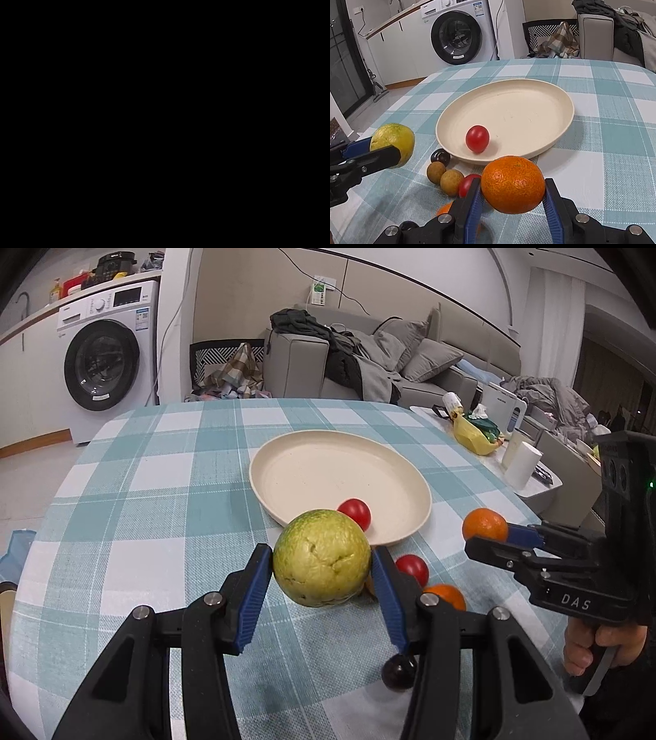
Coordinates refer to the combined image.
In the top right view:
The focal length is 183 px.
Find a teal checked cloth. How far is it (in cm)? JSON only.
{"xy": [623, 124], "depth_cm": 23.6}
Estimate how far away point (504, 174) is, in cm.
10.6
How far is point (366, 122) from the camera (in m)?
1.709
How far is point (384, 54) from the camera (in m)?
2.025
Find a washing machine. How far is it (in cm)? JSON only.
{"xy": [459, 28], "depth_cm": 169.5}
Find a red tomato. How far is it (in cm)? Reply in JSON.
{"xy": [476, 138], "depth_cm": 21.6}
